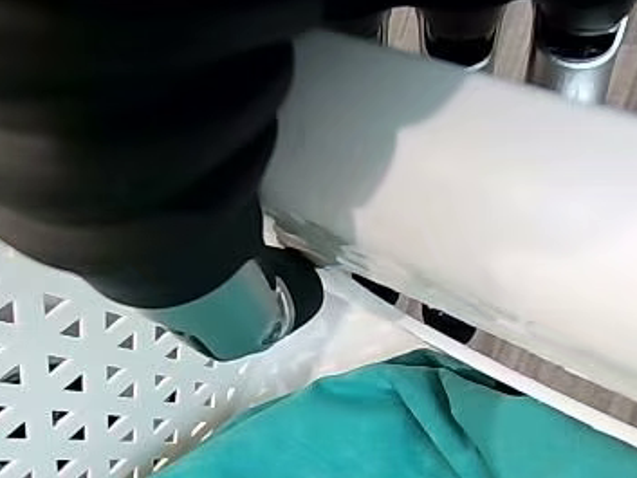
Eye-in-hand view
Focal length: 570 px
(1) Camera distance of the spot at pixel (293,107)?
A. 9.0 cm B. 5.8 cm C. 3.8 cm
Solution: A. 9.0 cm
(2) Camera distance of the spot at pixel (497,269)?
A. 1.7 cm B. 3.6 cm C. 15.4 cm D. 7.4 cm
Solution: D. 7.4 cm
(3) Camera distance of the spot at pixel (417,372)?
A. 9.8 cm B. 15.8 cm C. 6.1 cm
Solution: B. 15.8 cm
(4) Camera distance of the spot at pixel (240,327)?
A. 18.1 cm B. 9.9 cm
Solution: B. 9.9 cm
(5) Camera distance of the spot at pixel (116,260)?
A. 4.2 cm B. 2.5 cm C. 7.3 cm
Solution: C. 7.3 cm
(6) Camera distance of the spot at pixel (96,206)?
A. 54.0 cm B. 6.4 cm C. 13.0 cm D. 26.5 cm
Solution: B. 6.4 cm
